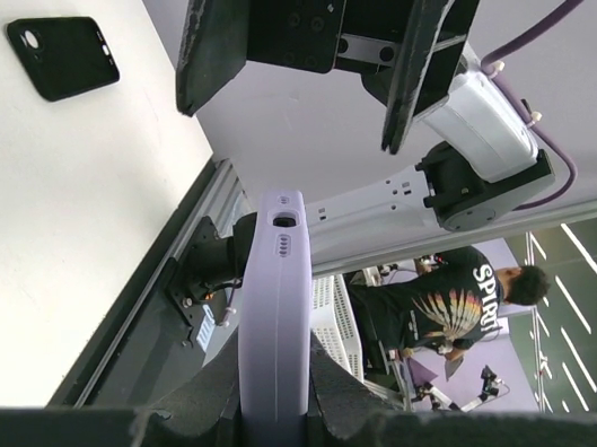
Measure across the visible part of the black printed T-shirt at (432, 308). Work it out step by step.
Actual span ≈ 58.3 cm
Opposite edges: (375, 329), (500, 284)
Span in pixels = √((500 − 375)² + (329 − 284)²) = 133 px
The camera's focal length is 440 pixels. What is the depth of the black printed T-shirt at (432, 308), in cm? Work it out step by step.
Distance = focal length × actual span / span in pixels = 440 × 58.3 / 133 = 192.9 cm
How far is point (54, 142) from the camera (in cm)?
43.5
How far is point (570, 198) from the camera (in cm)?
81.9
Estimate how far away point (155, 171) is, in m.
0.604
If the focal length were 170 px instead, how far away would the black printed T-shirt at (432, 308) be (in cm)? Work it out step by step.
Distance = focal length × actual span / span in pixels = 170 × 58.3 / 133 = 74.5 cm
